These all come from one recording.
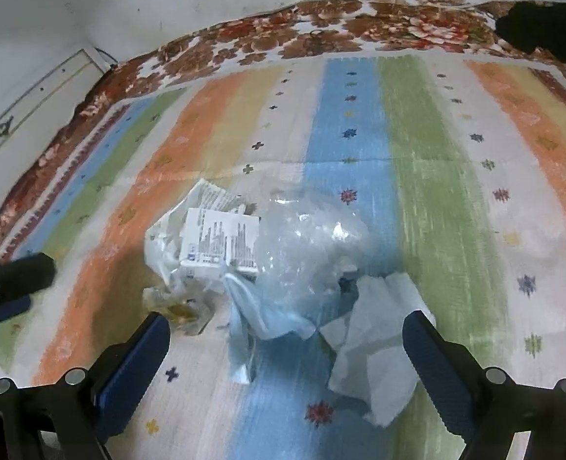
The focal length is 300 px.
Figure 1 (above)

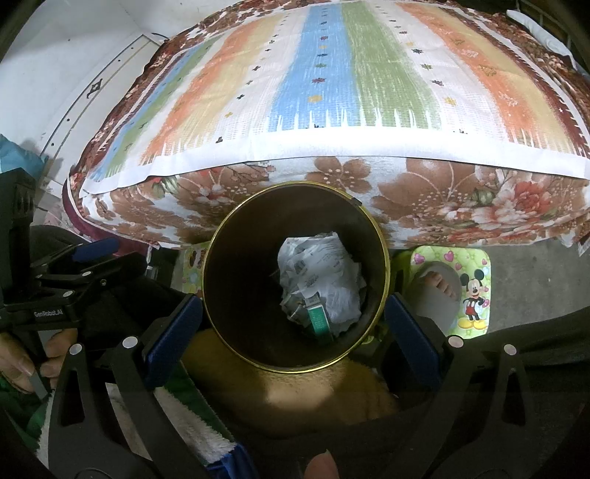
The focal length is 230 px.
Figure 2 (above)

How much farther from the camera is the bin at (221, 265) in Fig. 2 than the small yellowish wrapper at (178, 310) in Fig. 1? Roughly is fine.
56 mm
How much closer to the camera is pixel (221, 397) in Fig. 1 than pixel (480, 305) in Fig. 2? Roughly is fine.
130 mm
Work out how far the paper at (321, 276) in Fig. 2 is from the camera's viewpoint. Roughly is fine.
377 mm
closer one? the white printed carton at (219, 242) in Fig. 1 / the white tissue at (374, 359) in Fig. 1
The white tissue
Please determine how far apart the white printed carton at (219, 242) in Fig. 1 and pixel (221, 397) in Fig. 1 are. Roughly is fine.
143 mm
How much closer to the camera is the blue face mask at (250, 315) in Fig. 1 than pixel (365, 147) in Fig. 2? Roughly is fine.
33 mm
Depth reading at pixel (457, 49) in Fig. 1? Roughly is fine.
570 mm
